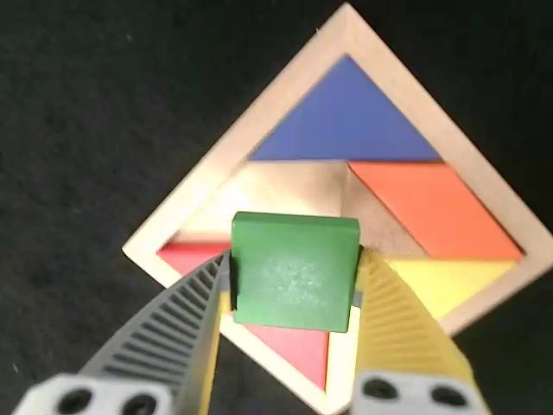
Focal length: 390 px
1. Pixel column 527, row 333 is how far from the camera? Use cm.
About 16.3 centimeters
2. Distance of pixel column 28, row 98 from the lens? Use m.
About 0.139 meters
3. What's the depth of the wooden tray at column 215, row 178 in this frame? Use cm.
About 14.4 centimeters
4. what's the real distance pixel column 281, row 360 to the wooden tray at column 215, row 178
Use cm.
About 8.4 centimeters
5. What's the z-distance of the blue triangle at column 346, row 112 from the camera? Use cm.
About 13.3 centimeters
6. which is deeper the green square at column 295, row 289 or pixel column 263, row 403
Pixel column 263, row 403
